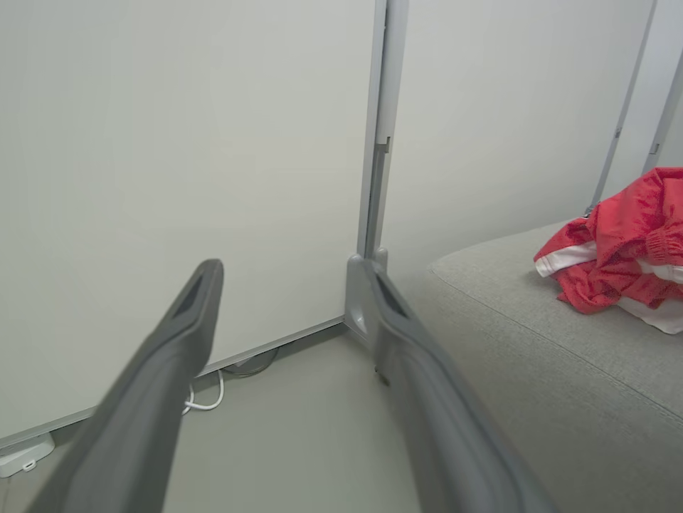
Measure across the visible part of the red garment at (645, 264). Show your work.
Physical size ~ 16.7 cm
Edge pixels: (645, 174), (645, 320)
Apparent size = 320 - 174 = 146 px
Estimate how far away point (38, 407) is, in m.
0.570
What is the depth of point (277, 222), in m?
0.677
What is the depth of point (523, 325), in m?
0.418
